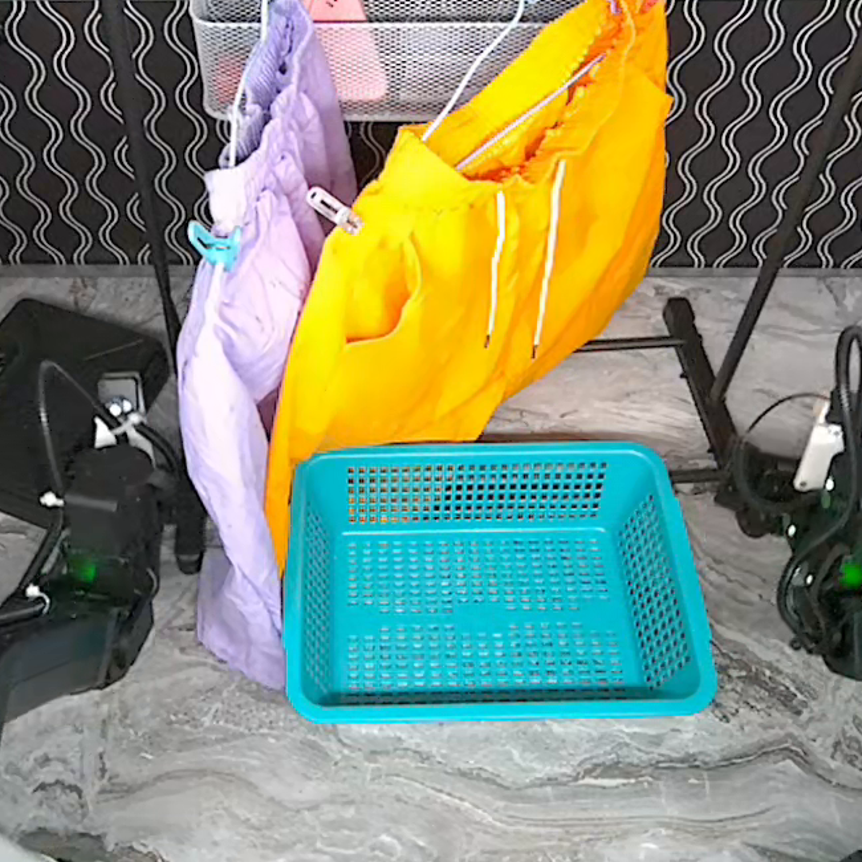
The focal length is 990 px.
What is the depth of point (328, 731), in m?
0.88
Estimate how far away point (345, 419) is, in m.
0.78
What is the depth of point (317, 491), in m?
0.93
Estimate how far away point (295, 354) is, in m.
0.71
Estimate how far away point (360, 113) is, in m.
0.93
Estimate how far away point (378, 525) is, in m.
0.99
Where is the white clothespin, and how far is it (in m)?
(316, 196), 0.629 m
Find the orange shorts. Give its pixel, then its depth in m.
(487, 255), 0.801 m
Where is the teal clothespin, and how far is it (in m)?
(212, 247), 0.575 m
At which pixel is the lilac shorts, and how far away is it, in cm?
(232, 316), 62.7 cm
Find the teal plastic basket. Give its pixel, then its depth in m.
(429, 582), 0.972 m
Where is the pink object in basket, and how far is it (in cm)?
(346, 43), 87.9 cm
